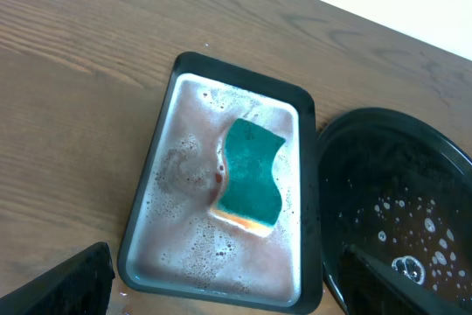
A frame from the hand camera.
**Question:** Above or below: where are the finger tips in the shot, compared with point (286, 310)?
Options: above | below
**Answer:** above

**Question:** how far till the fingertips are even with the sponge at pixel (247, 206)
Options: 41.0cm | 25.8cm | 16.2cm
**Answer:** 16.2cm

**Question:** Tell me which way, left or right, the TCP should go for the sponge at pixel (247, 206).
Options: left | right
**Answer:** right

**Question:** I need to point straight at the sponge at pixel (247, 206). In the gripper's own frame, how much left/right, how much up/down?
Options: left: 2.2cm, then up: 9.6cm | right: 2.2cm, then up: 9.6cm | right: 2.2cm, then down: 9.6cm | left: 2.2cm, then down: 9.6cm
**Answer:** right: 2.2cm, then down: 9.6cm

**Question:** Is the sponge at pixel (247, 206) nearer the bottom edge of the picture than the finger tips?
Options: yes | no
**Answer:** no

